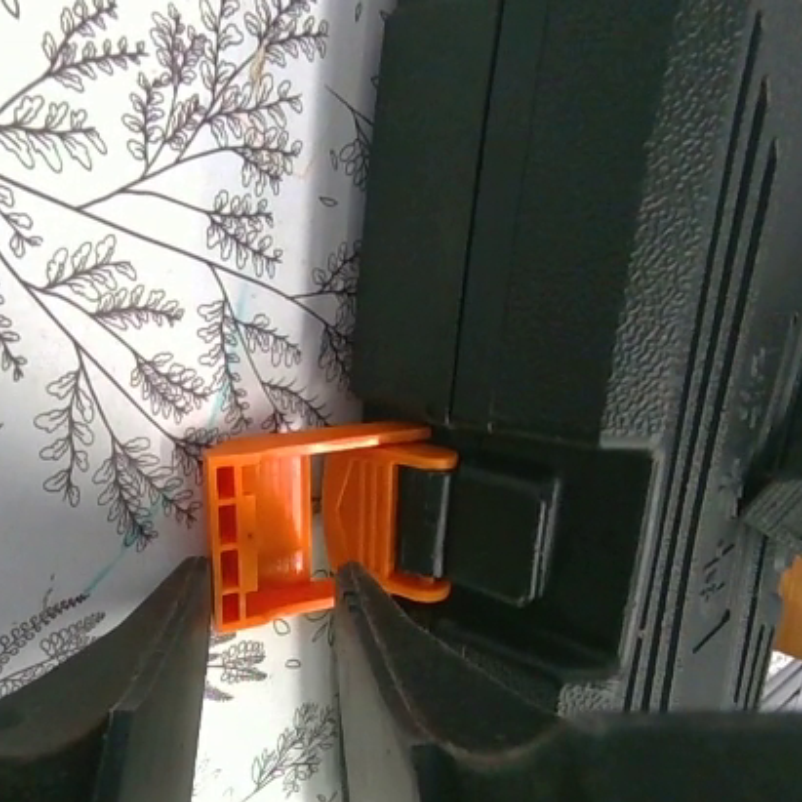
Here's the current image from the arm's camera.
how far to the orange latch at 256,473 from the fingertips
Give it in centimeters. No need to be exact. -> 2 cm
